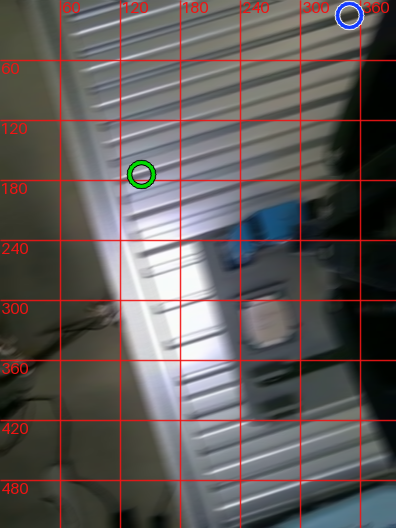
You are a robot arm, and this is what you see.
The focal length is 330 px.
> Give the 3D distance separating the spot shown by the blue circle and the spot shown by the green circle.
Around 27.8 cm.
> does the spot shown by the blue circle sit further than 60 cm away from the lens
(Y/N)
N.
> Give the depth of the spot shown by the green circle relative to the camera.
Around 34.2 cm.
